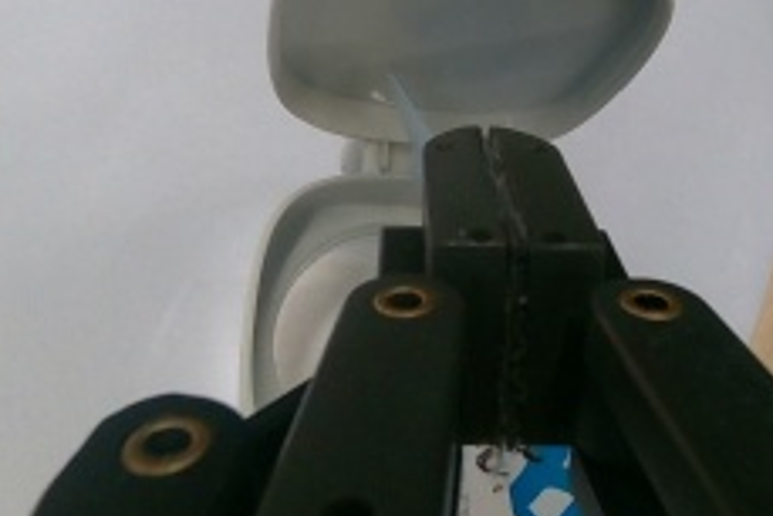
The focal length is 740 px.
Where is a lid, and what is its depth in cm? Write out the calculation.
Position in the image: (474, 8)
Opposite edges: (271, 3), (673, 3)
Apparent size = 673 - 271 = 402 px
Actual size ≈ 7.3 cm
Distance = focal length * actual size / apparent size = 740 * 7.3 / 402 = 13.4 cm
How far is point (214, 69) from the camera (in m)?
0.29
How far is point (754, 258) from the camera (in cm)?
32.3
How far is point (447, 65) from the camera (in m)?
0.16
